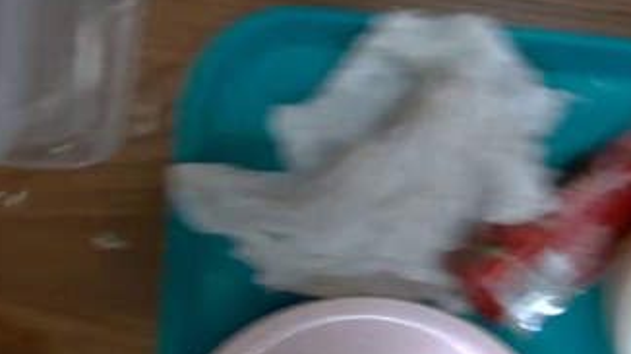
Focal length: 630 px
the surface at (x=337, y=103) distance to camera (cm) ... 27.4
nearer the camera, the surface at (x=304, y=351) or the surface at (x=535, y=182) ... surface at (x=535, y=182)
camera range to the surface at (x=177, y=322) (cm) ... 28.9
camera range to the surface at (x=453, y=351) (cm) ... 28.4
the surface at (x=562, y=89) camera range (cm) ... 28.0
